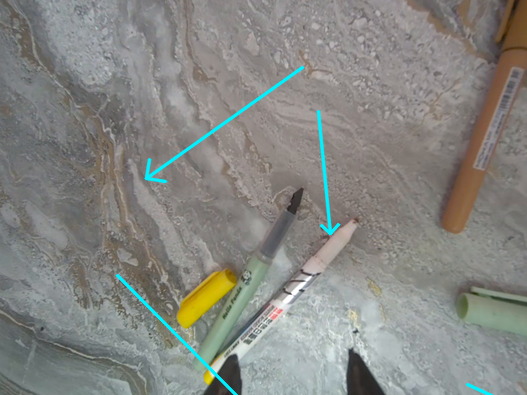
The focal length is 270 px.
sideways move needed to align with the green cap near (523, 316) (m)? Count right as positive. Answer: 0.115
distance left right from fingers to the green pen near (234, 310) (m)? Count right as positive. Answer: -0.032
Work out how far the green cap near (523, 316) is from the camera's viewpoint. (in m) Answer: 0.131
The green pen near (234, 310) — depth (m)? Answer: 0.155
